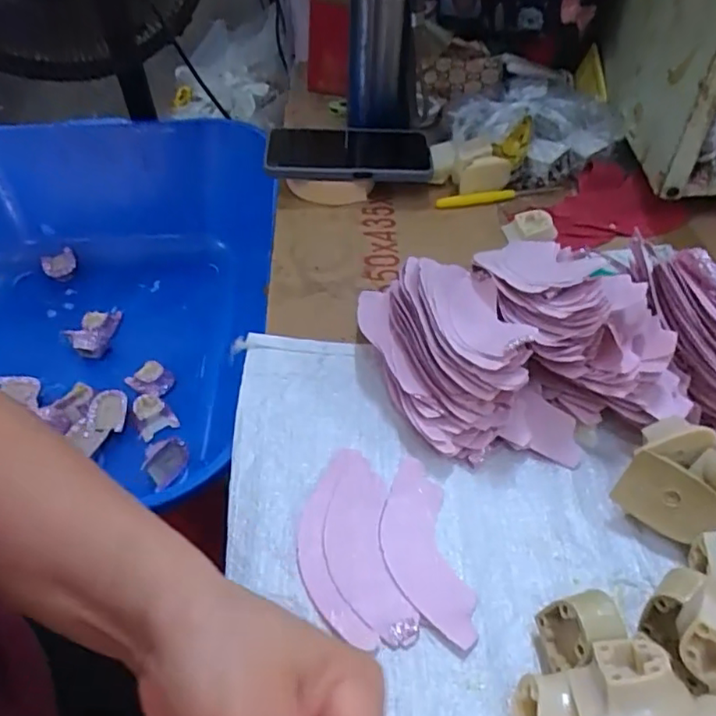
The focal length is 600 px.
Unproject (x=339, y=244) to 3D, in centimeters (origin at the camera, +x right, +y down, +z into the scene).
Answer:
(-1.7, -10.5, 55.1)

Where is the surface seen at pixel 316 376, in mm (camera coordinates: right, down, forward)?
(-32, 14, 452)

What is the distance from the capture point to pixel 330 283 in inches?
20.25

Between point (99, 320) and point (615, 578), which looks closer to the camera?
point (615, 578)

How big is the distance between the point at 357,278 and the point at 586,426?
0.224 m

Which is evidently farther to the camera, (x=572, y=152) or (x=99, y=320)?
(x=99, y=320)

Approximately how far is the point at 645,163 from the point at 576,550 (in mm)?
371

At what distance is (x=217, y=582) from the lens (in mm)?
237

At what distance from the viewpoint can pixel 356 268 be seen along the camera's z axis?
1.730 feet

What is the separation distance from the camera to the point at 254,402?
43.6 cm

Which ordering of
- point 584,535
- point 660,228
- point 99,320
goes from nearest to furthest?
point 584,535 → point 660,228 → point 99,320

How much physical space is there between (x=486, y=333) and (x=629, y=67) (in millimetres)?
391

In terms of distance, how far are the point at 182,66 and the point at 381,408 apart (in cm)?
97.5

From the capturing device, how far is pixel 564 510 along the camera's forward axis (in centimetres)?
38.1

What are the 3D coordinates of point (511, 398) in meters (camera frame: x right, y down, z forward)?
(0.102, 0.027, 0.398)

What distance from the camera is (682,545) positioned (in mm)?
350

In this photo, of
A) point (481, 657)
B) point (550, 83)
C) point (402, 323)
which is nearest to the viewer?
point (481, 657)

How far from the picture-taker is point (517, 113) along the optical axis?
597mm

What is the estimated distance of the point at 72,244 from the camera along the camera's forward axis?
2.902 feet

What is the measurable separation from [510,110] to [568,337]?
0.327 metres

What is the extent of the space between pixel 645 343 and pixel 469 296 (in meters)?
0.119

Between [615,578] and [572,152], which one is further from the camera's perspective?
[572,152]

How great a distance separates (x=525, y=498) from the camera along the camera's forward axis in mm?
390
